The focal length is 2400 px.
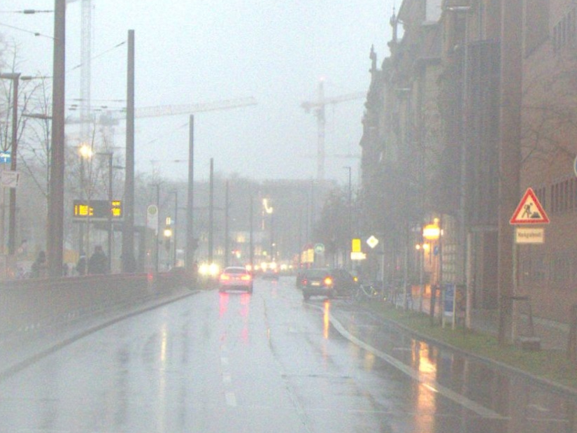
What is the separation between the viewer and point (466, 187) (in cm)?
4945

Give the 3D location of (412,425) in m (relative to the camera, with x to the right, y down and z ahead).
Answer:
(2.55, 4.28, 49.48)

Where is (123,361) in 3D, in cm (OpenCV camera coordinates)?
(-123, 108, 1779)

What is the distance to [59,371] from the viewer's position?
17833 mm

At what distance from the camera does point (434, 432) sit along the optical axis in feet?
162

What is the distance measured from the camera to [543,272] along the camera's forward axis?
49.4 m

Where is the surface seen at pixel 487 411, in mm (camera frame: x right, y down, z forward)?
(4094, 3992, 49448)

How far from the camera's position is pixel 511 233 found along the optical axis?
162 feet

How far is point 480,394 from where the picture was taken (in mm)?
49396

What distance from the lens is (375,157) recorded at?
49663mm

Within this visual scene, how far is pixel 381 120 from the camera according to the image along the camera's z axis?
49.6 metres

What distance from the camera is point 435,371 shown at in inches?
1947
